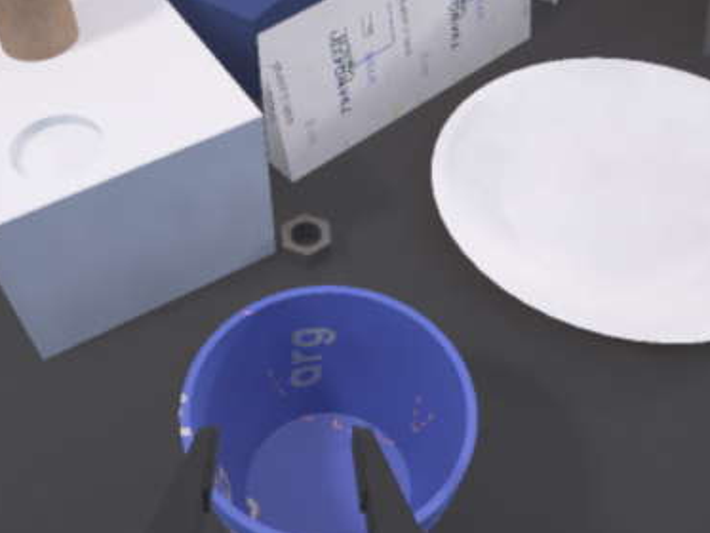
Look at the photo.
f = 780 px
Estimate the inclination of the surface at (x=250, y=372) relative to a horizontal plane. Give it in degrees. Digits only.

81

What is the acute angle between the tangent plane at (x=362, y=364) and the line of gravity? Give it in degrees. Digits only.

12

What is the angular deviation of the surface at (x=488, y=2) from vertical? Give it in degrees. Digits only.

15

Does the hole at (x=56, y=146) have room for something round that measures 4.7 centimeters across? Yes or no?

no

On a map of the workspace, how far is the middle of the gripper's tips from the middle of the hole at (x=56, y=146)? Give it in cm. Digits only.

11.6

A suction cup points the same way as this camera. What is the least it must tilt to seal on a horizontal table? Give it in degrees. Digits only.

39

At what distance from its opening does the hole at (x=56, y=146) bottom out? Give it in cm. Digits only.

0.4

